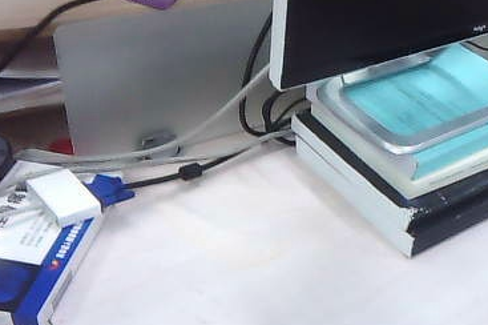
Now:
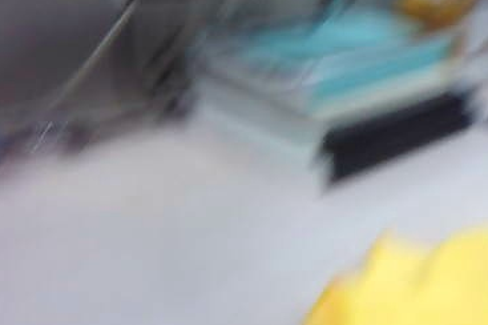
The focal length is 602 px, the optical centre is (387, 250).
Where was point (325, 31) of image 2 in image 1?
[434, 71]
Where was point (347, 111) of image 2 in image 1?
[445, 177]
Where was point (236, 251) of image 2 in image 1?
[330, 324]
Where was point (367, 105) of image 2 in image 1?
[464, 170]
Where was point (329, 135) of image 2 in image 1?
[425, 205]
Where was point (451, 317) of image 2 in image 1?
out of view
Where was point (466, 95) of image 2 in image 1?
out of view
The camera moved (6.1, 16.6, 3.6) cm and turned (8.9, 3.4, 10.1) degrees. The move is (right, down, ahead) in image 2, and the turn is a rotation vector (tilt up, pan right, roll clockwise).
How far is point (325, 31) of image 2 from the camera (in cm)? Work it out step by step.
Match in image 1: (434, 71)
Lens distortion: small
Without the rotation = (434, 71) rotated by (-8.9, -3.4, -10.1) degrees = (374, 167)
Parallax in y = 167 − 31 = 136 px
Pixels from centre = 167 − 250 = -83 px
Depth = (focal length × move down − pixels from centre × move ahead) / parallax = (602 × 16.6 − (-83) × 3.6) / 136 = (9993.2 − (-298.8)) / 136 = 10292 / 136 = 75.7 cm
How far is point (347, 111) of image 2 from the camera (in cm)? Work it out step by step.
Match in image 1: (445, 177)
Lens distortion: small
Without the rotation = (445, 177) rotated by (-8.9, -3.4, -10.1) degrees = (404, 265)
Parallax in y = 265 − 111 = 154 px
Pixels from centre = 265 − 250 = 15 px
Depth = (focal length × move down − pixels from centre × move ahead) / parallax = (602 × 16.6 − 15 × 3.6) / 154 = (9993.2 − 54) / 154 = 9939.2 / 154 = 64.5 cm
